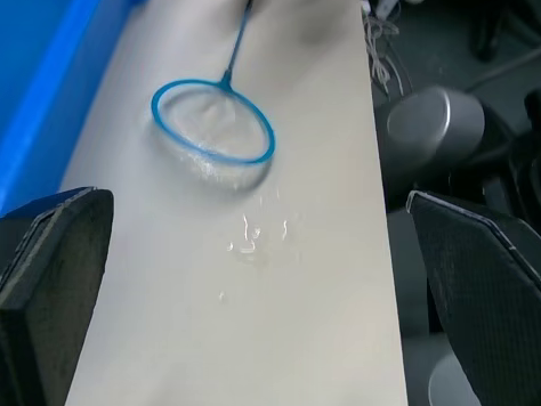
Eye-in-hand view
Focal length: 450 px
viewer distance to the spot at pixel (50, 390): 64 mm
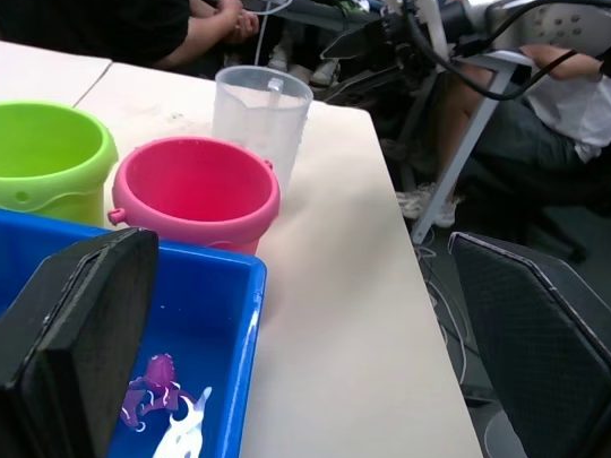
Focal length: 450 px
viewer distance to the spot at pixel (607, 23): 328 mm
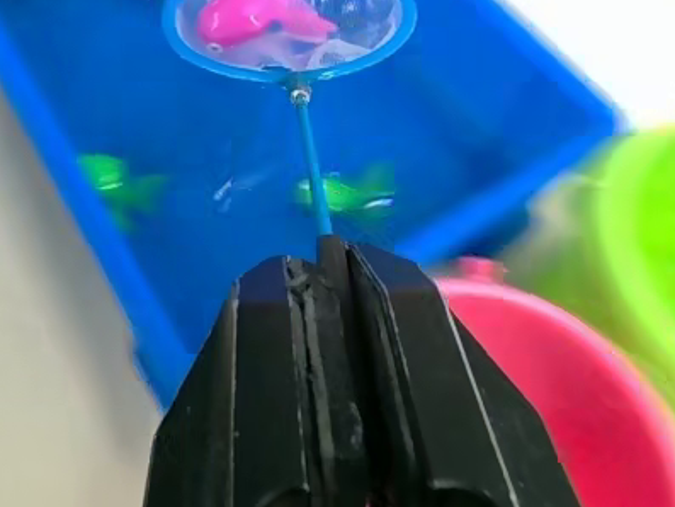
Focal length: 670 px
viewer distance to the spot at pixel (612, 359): 192 mm
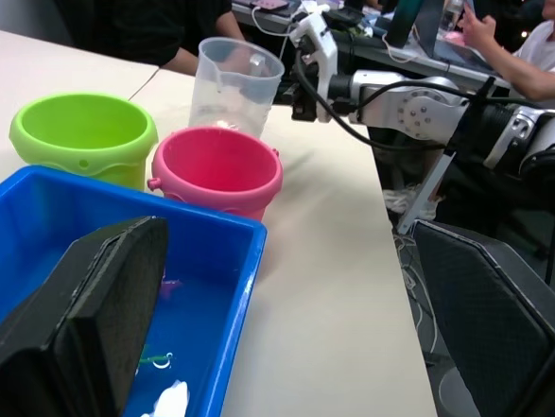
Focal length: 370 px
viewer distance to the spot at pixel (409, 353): 296 mm
